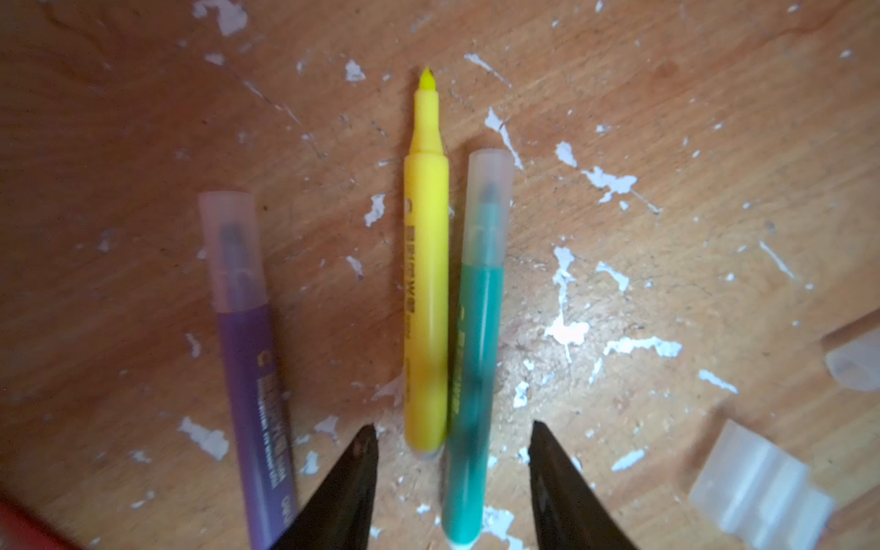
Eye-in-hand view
Suppose the green pen seen at x=469, y=505 got nudged directly away from the purple pen seen at x=227, y=211. Would it move to the right or left in the image? Return JSON.
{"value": "right"}
Turn this picture upside down. Is the purple pen seen at x=227, y=211 then on the left or right of the yellow pen seen at x=426, y=165? Return JSON.
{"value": "right"}
Viewed upside down, would the green pen seen at x=469, y=505 look lower in the photo than the purple pen seen at x=227, y=211? Return JSON.
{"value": "no"}
